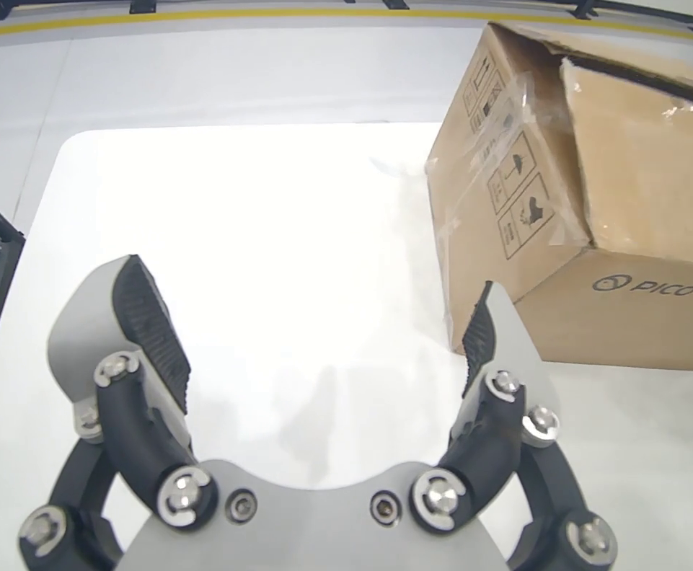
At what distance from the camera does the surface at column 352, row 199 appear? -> 0.376 meters
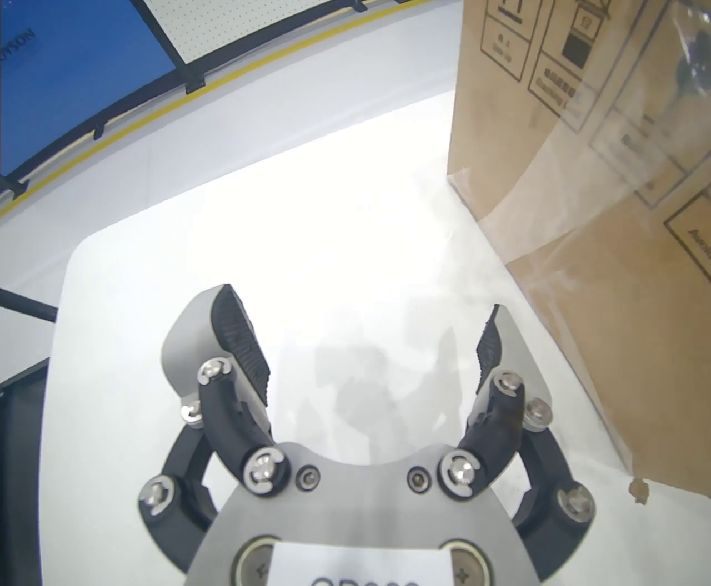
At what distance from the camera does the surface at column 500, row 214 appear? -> 0.165 meters
